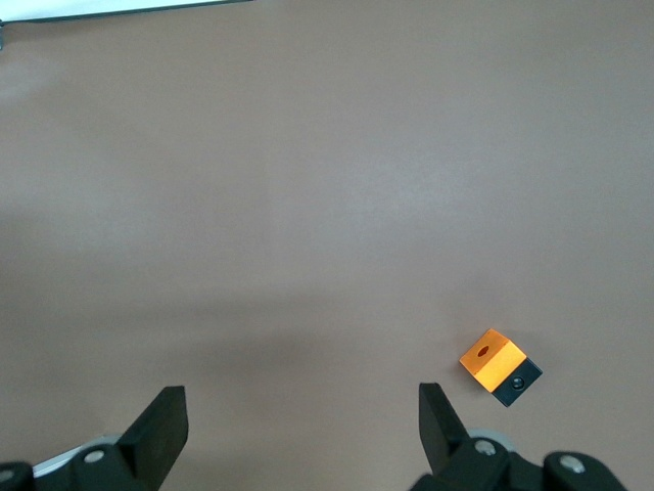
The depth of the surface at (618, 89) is 59.5 cm.
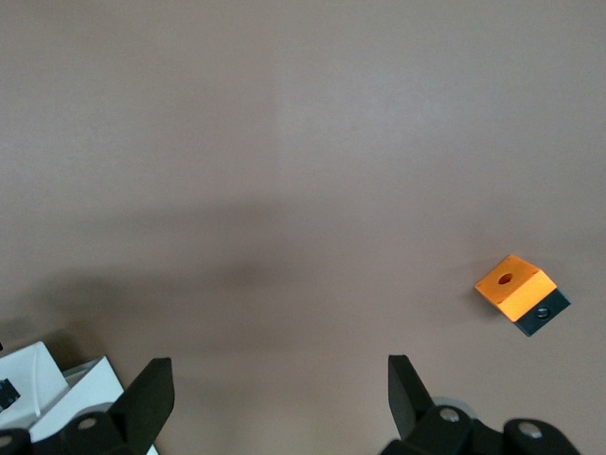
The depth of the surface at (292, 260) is 54.9 cm.
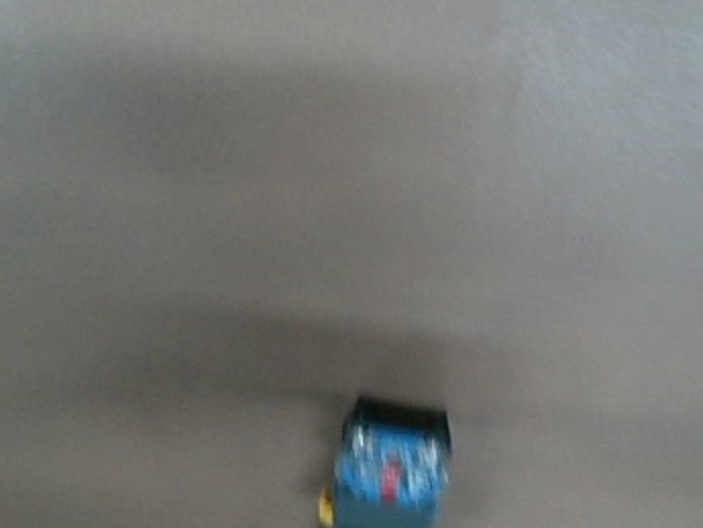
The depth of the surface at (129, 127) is 26.6 cm.
